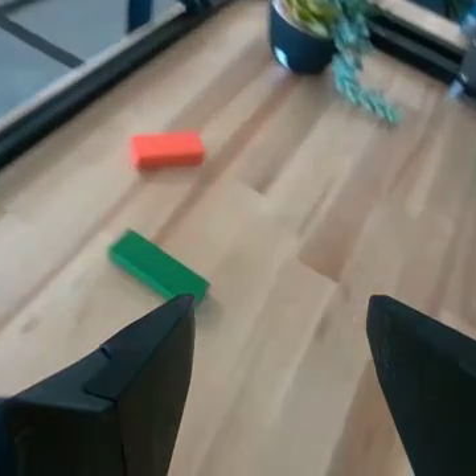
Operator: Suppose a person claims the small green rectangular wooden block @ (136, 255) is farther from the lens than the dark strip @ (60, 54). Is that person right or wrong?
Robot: wrong
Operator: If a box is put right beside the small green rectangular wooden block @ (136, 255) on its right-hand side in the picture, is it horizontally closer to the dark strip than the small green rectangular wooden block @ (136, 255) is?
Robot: no
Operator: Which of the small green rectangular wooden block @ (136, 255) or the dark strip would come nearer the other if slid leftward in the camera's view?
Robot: the small green rectangular wooden block
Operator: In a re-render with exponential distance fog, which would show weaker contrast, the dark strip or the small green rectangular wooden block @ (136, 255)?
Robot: the dark strip
